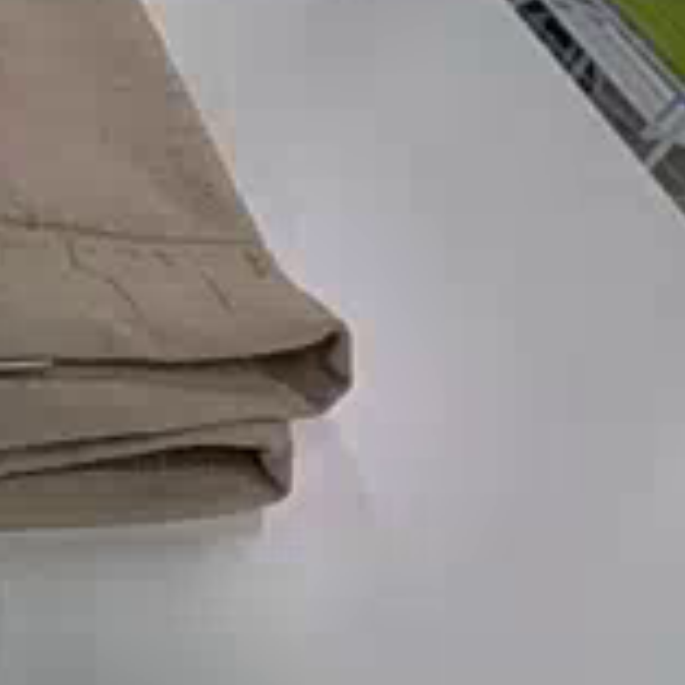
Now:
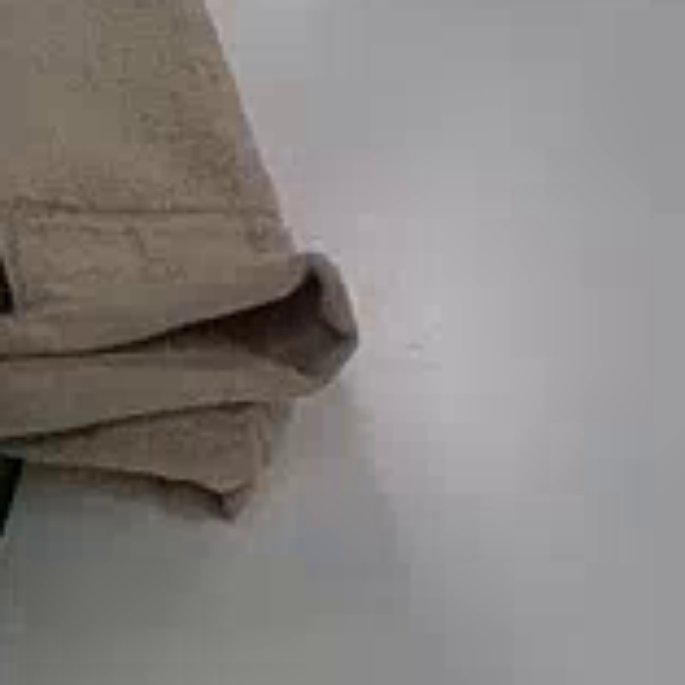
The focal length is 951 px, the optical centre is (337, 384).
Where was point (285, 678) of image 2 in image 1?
[306, 592]
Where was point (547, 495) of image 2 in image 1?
[467, 473]
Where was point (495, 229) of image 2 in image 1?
[405, 277]
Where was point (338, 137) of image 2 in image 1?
[281, 199]
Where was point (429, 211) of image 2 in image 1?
[356, 261]
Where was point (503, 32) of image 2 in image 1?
[391, 125]
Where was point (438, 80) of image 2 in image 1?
[348, 159]
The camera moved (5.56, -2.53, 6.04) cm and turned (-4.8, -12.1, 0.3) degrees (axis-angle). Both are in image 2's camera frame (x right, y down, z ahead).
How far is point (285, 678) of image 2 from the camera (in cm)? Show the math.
In image 1: (306, 592)
Lens distortion: small
With the camera's turn undone = (306, 592) rotated by (4.8, 12.1, -0.3) degrees = (509, 512)
Parallax in x = 509 - 285 = 224 px
Pixels from centre = 509 - 337 = 172 px
Depth = (focal length × move right - pixels from centre × move ahead) / parallax = (951 × 5.56 - 172 × 6.04) / 224 = (5287.56 - 1038.88) / 224 = 4248.68 / 224 = 19.0 cm
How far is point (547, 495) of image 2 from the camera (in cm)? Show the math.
In image 1: (467, 473)
Lens distortion: small
With the camera's turn undone = (467, 473) rotated by (4.8, 12.1, -0.3) degrees = (680, 394)
Parallax in x = 680 - 547 = 133 px
Pixels from centre = 680 - 337 = 343 px
Depth = (focal length × move right - pixels from centre × move ahead) / parallax = (951 × 5.56 - 343 × 6.04) / 133 = (5287.56 - 2071.72) / 133 = 3215.84 / 133 = 24.2 cm
